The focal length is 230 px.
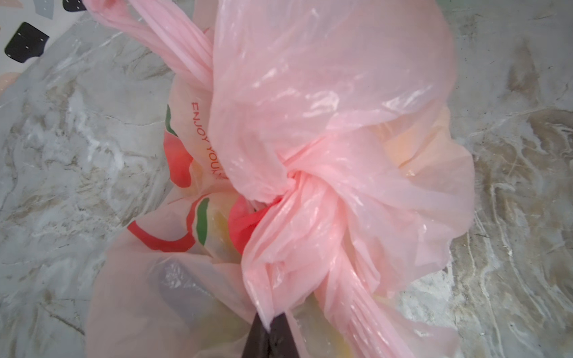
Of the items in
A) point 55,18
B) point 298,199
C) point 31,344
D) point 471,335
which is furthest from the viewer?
point 55,18

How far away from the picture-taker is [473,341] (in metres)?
0.165

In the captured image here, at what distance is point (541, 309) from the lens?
0.168 metres

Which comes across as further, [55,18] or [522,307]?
[55,18]

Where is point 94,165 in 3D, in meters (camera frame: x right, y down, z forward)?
(-0.222, -0.014, 0.250)

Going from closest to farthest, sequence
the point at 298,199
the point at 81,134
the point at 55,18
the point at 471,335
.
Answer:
1. the point at 298,199
2. the point at 471,335
3. the point at 81,134
4. the point at 55,18

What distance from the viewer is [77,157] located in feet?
0.846

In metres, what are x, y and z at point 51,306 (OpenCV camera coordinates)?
(-0.235, 0.119, 0.204)

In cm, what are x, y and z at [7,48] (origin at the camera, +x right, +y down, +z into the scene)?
(-40.5, -17.8, 31.9)

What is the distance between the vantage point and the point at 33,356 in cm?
19.0

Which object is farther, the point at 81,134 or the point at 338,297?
the point at 81,134

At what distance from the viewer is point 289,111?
0.074 metres

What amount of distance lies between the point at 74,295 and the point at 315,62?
292 mm

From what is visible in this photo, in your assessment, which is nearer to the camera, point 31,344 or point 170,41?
point 170,41

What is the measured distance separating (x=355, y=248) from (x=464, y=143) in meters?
0.183

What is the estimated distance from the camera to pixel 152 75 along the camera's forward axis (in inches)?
11.15

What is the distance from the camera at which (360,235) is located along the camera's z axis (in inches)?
3.63

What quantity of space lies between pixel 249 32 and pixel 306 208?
58mm

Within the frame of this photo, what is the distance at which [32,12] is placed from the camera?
1.062 ft

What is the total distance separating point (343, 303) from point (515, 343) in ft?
0.557

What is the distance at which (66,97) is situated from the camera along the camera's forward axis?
0.950 feet

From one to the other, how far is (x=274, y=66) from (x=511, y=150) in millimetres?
234

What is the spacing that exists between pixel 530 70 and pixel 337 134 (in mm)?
260
